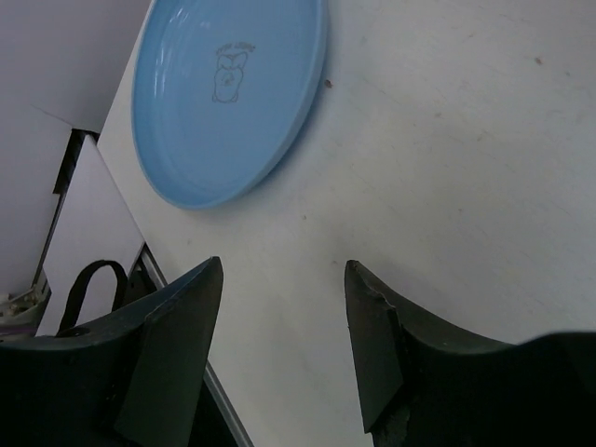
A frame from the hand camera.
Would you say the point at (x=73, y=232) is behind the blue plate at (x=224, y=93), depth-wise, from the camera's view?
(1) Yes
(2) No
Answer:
(1)
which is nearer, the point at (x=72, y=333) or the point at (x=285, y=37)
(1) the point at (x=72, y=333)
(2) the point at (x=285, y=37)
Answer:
(1)
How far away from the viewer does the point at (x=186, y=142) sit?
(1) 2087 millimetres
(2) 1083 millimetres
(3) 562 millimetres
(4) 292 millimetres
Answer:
(4)
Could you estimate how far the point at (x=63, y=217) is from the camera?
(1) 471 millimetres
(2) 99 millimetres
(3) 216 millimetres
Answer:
(1)
